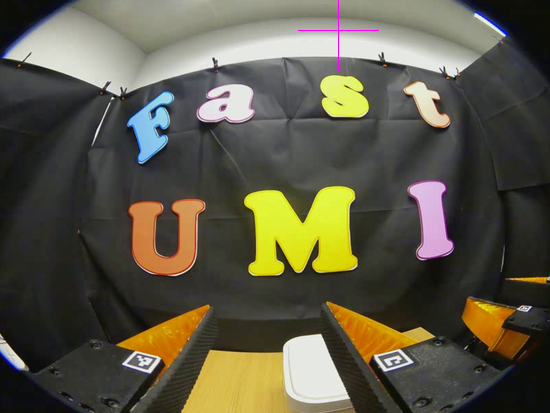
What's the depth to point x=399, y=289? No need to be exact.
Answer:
0.58 meters.
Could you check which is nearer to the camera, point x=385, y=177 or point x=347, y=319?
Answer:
Point x=347, y=319.
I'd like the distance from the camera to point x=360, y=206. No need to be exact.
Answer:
0.65 meters.
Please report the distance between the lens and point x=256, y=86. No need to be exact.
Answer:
0.73 meters.
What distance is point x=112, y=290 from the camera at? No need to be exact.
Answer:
0.59 meters.
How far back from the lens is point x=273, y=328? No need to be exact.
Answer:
0.60 meters.
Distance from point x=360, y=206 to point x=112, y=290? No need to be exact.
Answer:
0.94 meters.
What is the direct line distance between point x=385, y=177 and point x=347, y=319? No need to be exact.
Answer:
0.65 meters.
